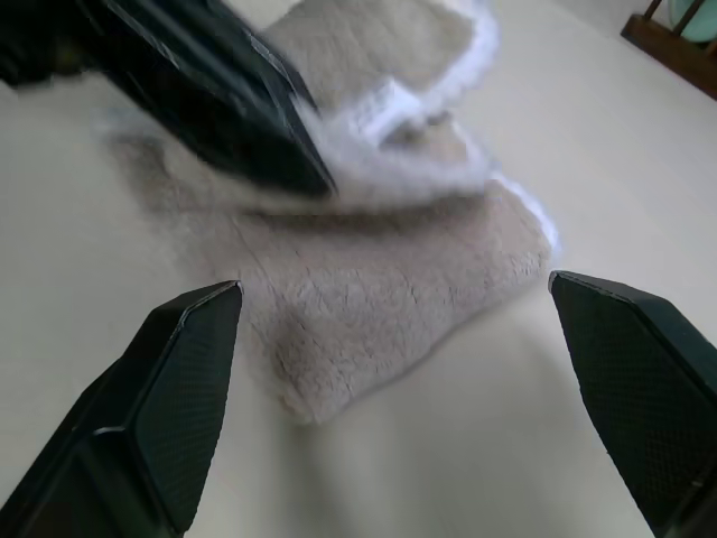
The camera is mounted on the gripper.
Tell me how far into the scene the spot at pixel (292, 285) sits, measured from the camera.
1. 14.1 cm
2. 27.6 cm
1.
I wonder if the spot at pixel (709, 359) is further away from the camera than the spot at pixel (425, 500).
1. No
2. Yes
1.
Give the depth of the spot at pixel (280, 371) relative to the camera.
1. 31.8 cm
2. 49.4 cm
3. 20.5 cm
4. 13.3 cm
4.
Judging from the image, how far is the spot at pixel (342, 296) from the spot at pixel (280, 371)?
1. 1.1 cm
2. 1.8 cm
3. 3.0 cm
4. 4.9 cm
3.
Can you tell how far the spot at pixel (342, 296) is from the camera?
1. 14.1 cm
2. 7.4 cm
1.
